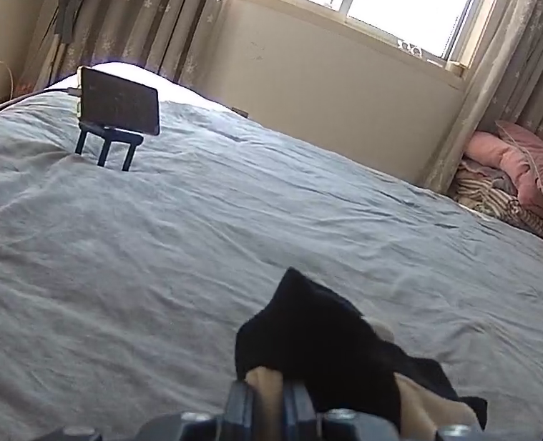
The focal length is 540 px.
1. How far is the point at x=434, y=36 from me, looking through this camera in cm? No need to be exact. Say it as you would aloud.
two hundred sixty-seven centimetres
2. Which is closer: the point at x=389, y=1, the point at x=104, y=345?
the point at x=104, y=345
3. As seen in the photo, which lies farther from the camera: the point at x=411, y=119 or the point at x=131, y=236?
the point at x=411, y=119
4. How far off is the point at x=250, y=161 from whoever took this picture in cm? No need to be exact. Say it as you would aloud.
one hundred four centimetres
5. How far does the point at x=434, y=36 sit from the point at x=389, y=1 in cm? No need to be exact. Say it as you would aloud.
thirty-one centimetres
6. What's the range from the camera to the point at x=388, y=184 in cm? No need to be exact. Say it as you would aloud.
one hundred forty-eight centimetres
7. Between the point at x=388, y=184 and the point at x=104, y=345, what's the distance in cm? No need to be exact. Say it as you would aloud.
one hundred twenty-four centimetres
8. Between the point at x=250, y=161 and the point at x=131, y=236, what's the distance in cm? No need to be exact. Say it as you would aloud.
fifty-six centimetres
